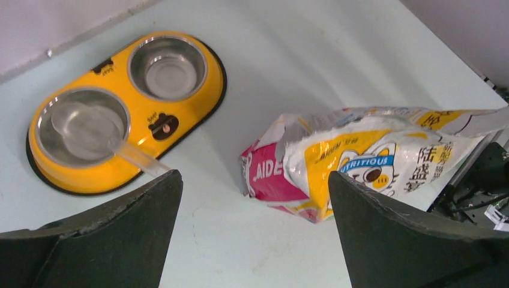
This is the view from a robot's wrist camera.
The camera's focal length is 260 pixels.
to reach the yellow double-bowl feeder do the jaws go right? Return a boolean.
False
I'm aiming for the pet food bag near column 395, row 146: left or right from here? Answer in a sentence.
Relative to the gripper, the pet food bag is on the right.
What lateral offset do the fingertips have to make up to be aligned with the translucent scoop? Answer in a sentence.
The off-center distance of the translucent scoop from the gripper centerline is 11.8 inches to the left.
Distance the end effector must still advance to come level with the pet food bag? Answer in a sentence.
For the fingertips to be even with the pet food bag, the arm must advance 4.5 inches.
